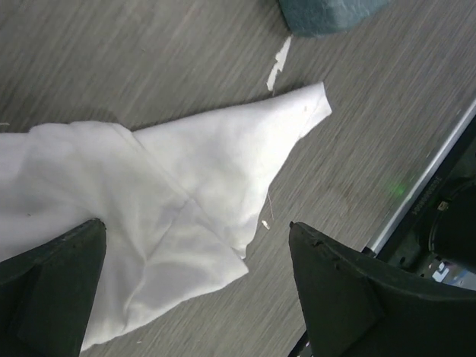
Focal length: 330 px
Where does the white cloth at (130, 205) sit, left or right, with respect to the gripper?

Left.

How far is the white cloth beyond where the jaws currently end, along the gripper axis? I need it in mm.

~6 millimetres.

